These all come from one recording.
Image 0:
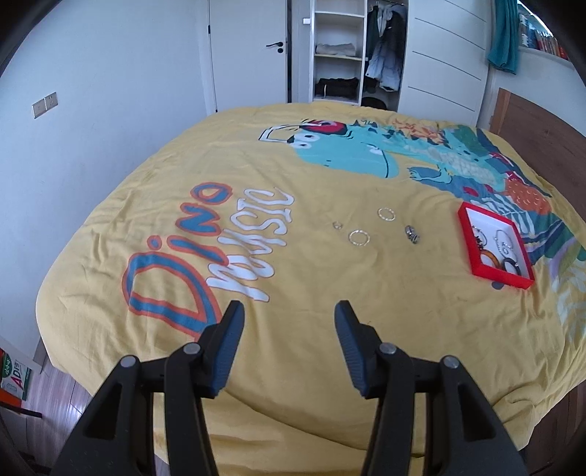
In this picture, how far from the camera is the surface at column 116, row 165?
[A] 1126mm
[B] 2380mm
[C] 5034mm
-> [A] 1126mm
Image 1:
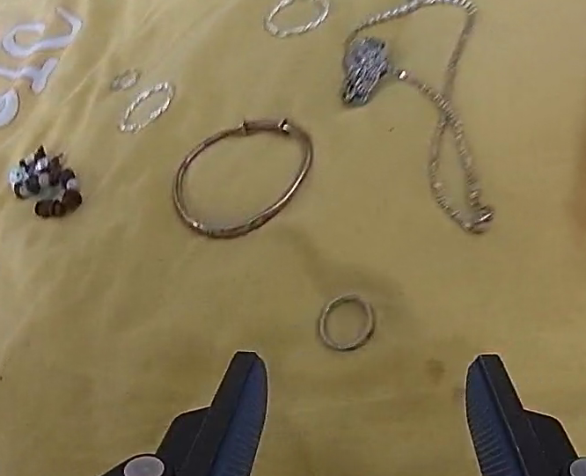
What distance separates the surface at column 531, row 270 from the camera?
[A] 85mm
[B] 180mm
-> [B] 180mm
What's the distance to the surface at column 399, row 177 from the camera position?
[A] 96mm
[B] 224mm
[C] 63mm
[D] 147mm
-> [B] 224mm
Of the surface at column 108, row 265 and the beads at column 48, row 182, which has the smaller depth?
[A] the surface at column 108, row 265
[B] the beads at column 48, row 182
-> [A] the surface at column 108, row 265
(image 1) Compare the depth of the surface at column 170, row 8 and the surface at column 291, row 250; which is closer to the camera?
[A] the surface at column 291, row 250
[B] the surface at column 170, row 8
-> [A] the surface at column 291, row 250
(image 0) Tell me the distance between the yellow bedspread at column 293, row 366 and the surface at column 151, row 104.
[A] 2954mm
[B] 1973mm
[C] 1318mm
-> [B] 1973mm
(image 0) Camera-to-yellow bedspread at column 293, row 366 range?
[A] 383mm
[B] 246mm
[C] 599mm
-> [B] 246mm
